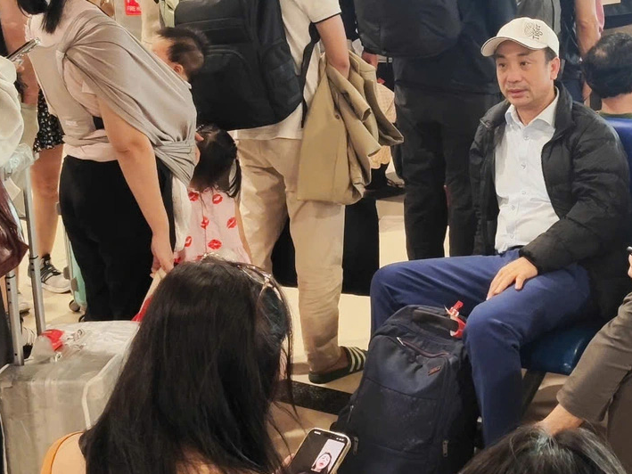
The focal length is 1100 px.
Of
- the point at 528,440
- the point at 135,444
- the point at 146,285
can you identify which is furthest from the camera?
the point at 146,285

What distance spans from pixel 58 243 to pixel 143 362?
4.33 metres

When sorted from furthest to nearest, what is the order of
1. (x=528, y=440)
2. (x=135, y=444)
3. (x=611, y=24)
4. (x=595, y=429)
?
(x=611, y=24) → (x=595, y=429) → (x=135, y=444) → (x=528, y=440)

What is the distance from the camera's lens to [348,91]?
3635mm

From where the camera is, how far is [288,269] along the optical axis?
420 centimetres

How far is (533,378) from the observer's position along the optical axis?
3.49m

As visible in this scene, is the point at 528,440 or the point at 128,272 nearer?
the point at 528,440

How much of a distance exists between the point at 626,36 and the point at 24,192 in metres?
1.88

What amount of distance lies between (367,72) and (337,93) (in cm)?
20

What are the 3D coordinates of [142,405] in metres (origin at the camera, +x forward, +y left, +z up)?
(1.52, 0.23, -0.22)

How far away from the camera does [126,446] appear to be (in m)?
1.50

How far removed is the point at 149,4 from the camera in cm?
452

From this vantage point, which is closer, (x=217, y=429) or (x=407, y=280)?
(x=217, y=429)

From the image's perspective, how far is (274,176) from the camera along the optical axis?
3855 mm

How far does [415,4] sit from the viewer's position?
145 inches

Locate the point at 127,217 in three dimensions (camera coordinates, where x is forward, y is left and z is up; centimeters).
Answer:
(328, 53, 6)

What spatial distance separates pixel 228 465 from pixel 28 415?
4.00ft

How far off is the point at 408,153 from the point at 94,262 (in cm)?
124

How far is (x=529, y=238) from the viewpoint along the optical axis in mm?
3338

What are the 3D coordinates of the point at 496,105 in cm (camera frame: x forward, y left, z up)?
(348, -58, 42)

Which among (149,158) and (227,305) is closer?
(227,305)

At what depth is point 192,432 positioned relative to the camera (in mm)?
1518

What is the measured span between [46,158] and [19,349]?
203 cm
